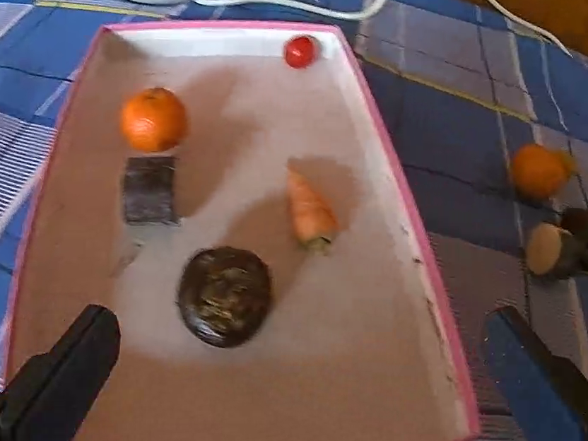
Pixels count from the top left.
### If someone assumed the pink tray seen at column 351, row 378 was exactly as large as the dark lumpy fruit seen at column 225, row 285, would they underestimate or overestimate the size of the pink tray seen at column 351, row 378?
Underestimate.

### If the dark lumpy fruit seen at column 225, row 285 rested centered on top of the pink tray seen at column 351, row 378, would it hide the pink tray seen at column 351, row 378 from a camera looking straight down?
No.

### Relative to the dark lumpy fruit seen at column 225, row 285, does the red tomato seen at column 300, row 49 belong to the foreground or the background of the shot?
The background.

